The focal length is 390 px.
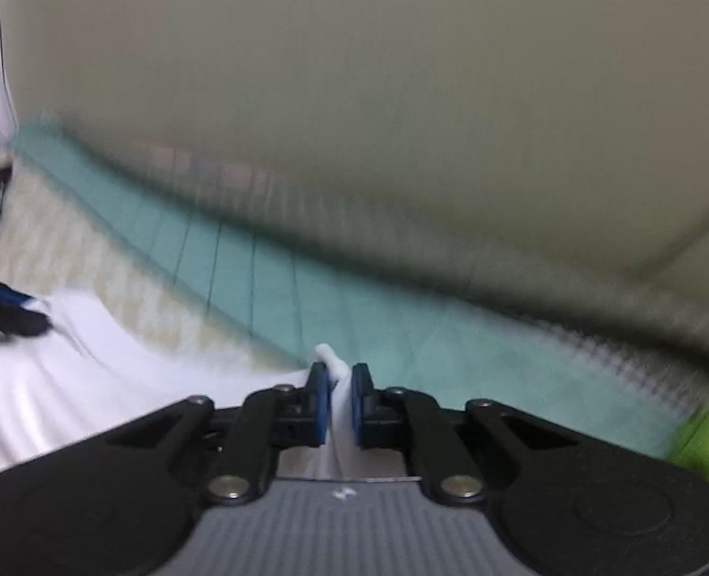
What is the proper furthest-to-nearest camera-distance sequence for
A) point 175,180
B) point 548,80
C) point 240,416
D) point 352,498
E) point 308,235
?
point 175,180
point 308,235
point 548,80
point 240,416
point 352,498

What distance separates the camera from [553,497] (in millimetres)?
50

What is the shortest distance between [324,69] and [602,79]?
159 millimetres

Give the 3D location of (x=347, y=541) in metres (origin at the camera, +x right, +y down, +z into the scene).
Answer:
(-0.001, 0.034, 0.046)

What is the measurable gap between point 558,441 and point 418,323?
141 mm

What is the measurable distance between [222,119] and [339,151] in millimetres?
104

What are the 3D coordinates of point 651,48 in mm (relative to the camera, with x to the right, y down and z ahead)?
(143, -112, 121)

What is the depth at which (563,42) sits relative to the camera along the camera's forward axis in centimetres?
14.4

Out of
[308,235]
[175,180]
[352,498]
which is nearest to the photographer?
[352,498]

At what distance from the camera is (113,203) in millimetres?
288

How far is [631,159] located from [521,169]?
0.210 feet

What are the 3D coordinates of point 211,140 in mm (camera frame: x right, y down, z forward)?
(-116, -119, 291)

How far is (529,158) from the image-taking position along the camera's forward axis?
19.3 centimetres

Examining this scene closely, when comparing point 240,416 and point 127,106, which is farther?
point 127,106

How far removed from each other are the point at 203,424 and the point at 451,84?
196 millimetres

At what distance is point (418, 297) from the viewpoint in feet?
0.737

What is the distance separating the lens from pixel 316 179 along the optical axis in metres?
0.268

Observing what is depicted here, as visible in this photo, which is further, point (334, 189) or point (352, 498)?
point (334, 189)

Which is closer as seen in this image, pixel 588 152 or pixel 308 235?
pixel 588 152

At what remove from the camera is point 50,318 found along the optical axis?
17.0cm

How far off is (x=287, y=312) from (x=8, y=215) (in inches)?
12.98

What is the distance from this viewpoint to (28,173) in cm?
33.3

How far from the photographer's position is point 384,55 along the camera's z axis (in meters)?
0.193
